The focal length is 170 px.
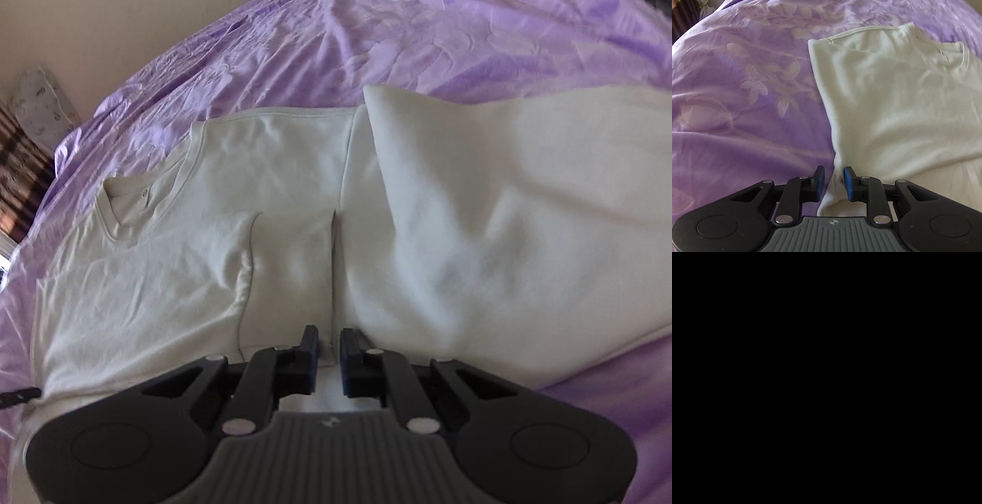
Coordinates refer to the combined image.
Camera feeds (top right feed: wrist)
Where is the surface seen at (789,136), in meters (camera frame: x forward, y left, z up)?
(0.161, 0.037, -0.010)

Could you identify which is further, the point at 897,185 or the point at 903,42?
the point at 903,42

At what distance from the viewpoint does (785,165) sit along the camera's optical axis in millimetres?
143

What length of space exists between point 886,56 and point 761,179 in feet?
0.769

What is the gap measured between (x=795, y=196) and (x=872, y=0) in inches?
18.31

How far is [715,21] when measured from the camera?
210 mm

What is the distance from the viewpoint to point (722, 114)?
0.484 ft

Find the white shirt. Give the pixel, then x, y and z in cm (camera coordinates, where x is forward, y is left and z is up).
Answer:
(900, 98), at (19.9, -9.5, 3.6)

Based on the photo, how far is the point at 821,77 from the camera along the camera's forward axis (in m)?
0.202

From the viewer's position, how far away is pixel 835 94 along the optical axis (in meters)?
0.193

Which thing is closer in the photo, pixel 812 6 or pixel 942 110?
pixel 942 110

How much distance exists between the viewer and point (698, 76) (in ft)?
0.517

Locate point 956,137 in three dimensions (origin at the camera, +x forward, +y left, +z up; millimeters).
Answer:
(169, -170, -14)

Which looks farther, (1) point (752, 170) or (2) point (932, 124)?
(2) point (932, 124)

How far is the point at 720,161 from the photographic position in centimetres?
12.4

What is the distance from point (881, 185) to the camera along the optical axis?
8.9 centimetres

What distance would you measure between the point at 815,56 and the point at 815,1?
0.600ft
